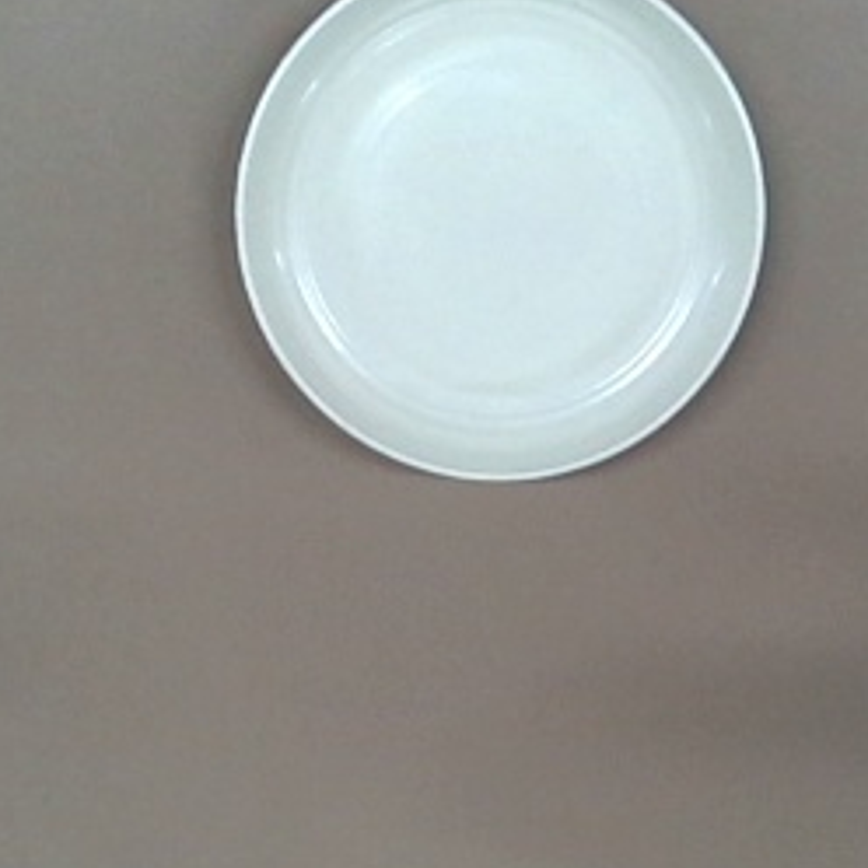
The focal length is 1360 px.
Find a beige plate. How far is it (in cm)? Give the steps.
Location: (502, 218)
Opposite edges: (232, 213), (764, 213)
Span in the image = 764 - 232 = 532 px
Actual span ≈ 20.0 cm
Depth = focal length * actual span / span in the image = 1360 * 20.0 / 532 = 51.1 cm
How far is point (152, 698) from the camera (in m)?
0.587
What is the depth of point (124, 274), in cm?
53.7
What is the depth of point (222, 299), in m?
0.540
